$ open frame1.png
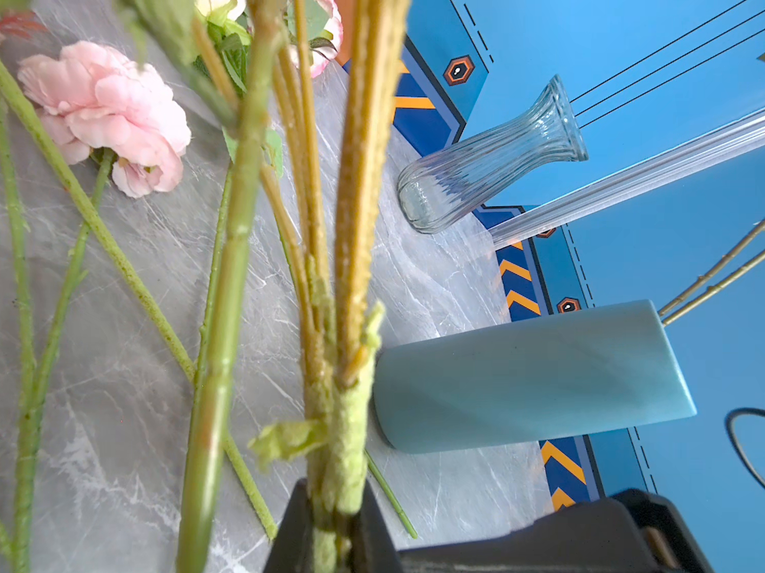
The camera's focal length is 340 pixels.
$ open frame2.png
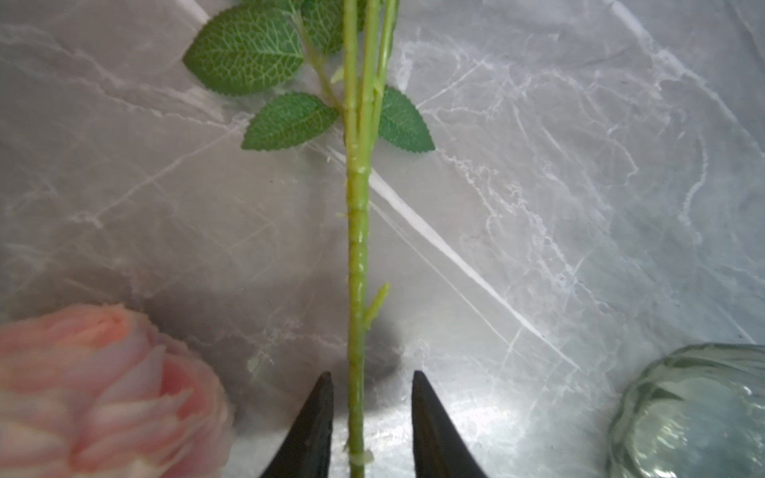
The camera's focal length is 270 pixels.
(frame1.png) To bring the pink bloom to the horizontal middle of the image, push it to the right.
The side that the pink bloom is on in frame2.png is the left.
